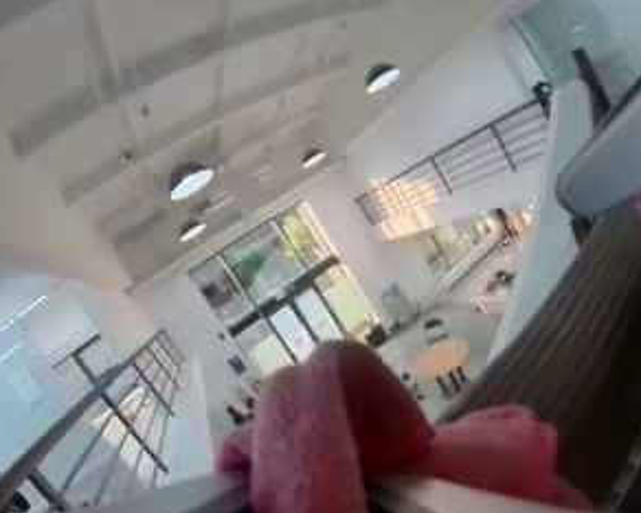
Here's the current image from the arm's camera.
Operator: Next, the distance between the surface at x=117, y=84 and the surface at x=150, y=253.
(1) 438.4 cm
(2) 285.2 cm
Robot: 1
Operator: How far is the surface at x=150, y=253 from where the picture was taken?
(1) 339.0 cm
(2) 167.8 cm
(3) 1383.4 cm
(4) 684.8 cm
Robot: 4
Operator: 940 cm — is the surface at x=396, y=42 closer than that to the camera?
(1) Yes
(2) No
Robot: 1
